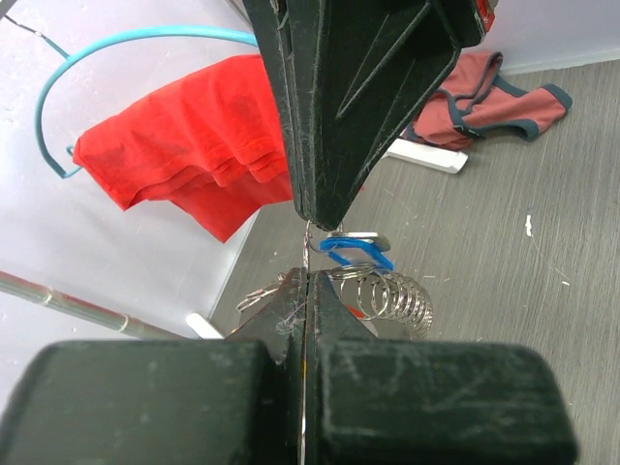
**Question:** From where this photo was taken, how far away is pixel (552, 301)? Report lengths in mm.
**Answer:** 457mm

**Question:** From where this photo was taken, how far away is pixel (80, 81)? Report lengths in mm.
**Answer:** 605mm

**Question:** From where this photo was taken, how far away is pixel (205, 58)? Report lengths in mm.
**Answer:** 762mm

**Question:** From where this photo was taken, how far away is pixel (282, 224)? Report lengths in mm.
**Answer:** 804mm

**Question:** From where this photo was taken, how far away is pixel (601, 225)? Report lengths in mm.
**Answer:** 464mm

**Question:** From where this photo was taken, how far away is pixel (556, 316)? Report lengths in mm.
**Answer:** 448mm

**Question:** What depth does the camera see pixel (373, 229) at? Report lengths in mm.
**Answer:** 662mm

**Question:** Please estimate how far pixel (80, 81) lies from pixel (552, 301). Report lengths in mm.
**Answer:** 756mm

